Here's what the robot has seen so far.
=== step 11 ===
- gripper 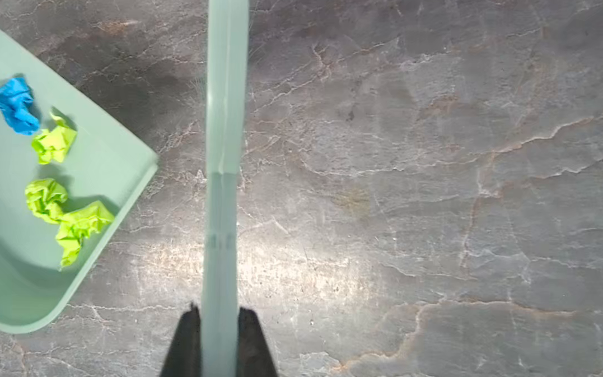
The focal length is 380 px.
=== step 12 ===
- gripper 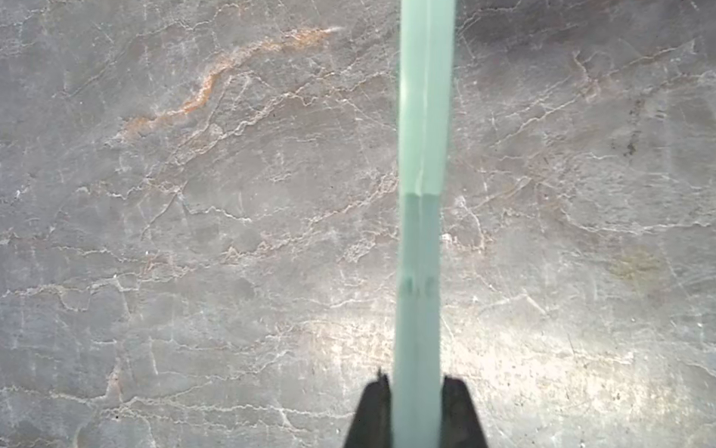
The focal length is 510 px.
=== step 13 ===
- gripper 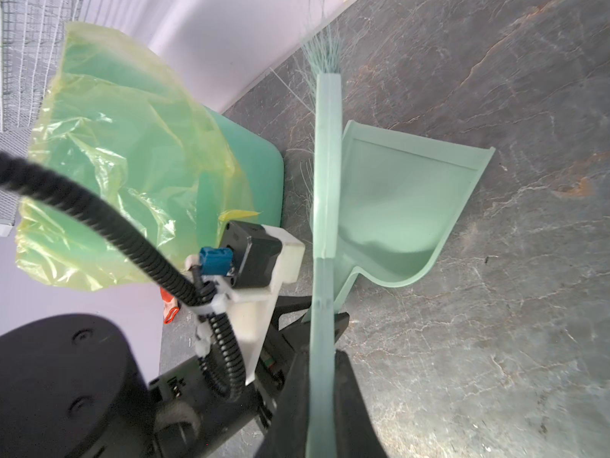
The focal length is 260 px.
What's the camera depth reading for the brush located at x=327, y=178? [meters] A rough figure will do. 0.09
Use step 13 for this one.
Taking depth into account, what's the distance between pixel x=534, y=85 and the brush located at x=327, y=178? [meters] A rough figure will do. 0.23
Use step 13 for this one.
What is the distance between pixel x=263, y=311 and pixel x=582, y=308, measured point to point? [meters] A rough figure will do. 0.22
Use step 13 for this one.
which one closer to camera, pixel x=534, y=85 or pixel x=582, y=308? pixel x=582, y=308
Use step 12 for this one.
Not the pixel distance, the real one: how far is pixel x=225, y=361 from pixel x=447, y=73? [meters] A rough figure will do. 0.29
